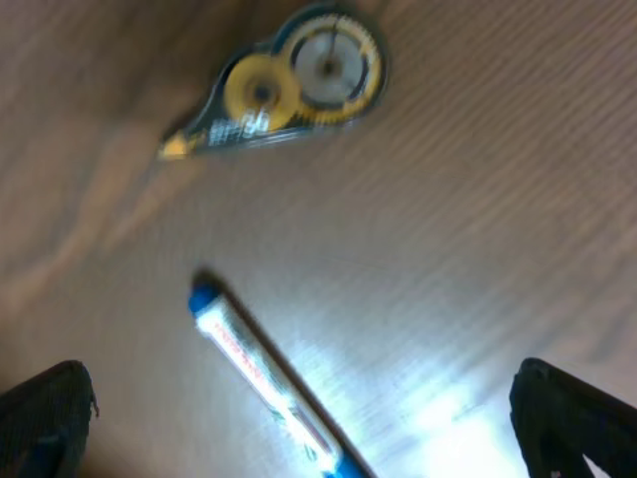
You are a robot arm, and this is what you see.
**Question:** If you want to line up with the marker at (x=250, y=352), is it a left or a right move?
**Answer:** left

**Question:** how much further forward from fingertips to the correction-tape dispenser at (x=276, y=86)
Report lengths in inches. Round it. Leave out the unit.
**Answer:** 4

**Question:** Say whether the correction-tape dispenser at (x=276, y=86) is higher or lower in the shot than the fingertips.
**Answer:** Higher

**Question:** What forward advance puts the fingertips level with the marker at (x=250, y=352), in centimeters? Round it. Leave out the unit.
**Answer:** 8

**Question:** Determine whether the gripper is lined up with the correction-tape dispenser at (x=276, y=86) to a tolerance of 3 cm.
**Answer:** No

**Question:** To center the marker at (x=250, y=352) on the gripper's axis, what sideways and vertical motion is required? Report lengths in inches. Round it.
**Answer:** left by 1 and down by 2

